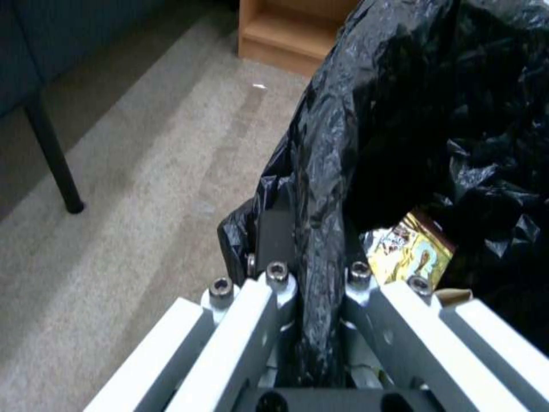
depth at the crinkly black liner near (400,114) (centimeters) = 17
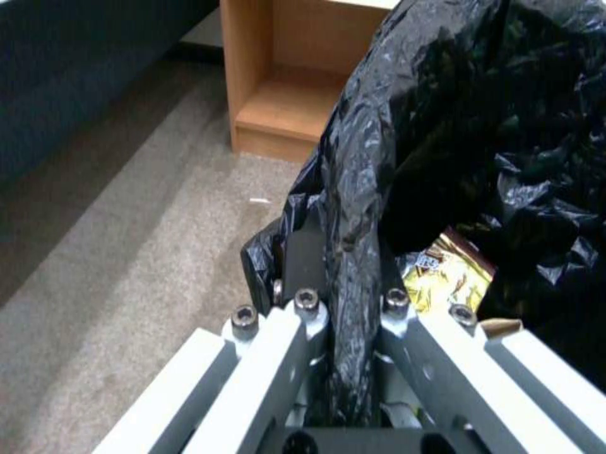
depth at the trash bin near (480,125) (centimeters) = 18
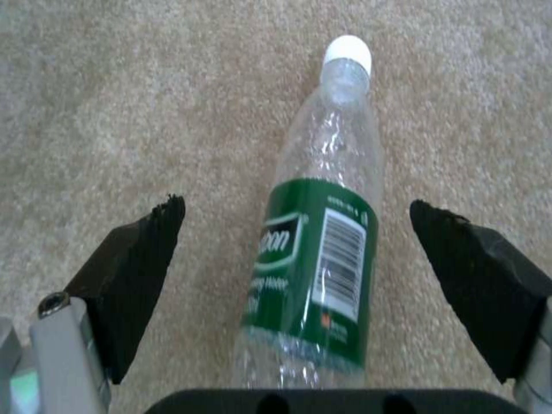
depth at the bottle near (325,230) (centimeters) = 12
